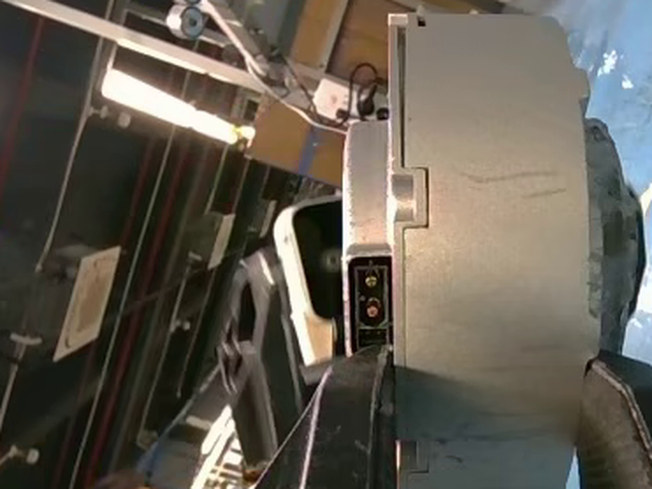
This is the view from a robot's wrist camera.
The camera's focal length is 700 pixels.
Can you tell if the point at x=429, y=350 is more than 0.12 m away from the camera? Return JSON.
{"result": false}
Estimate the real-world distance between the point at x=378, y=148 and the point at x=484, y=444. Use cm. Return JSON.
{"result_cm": 4.9}
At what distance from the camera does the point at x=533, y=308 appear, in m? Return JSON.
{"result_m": 0.089}
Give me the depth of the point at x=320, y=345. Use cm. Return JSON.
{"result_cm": 18.0}
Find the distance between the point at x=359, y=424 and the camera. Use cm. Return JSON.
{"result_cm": 7.4}
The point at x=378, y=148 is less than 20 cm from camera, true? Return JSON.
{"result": true}
